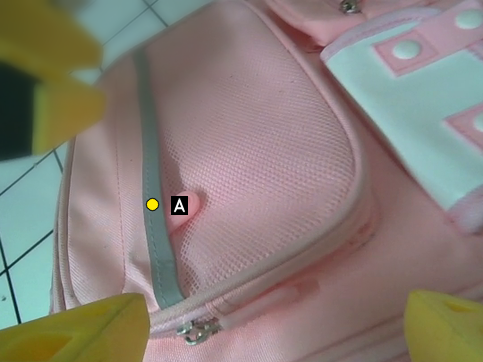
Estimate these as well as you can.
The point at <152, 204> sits 10.2 cm from the gripper's fingertips.
